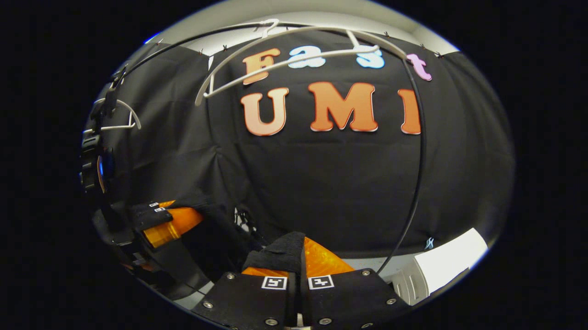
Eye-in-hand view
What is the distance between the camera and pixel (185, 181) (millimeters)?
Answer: 724 millimeters
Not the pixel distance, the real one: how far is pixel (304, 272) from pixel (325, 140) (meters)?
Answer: 0.766 meters
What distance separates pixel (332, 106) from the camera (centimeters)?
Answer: 72.0 centimeters
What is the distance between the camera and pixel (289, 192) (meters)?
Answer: 0.916 meters
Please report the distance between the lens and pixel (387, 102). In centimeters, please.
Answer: 62.4 centimeters
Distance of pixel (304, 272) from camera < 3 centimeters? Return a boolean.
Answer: false
